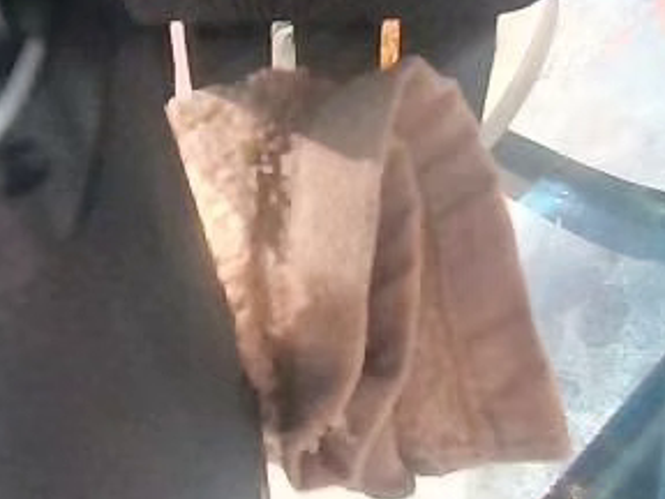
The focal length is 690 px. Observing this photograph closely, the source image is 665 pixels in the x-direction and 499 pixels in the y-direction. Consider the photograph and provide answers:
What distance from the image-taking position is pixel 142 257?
62 mm

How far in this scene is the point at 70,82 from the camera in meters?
0.051

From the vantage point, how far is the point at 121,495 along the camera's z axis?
2.90 inches

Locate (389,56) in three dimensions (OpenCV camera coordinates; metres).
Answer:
(0.008, -0.027, 0.098)

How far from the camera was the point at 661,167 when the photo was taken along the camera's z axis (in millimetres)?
854

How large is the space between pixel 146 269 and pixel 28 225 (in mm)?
13

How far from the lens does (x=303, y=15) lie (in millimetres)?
69

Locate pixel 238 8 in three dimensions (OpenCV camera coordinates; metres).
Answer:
(-0.009, -0.023, 0.065)

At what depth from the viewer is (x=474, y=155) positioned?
10.0 cm

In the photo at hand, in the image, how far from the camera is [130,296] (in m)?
0.062

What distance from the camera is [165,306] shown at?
6.6cm

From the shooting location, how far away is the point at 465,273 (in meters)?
0.101

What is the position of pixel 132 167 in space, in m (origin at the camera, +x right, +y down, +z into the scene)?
(-0.017, -0.007, 0.059)
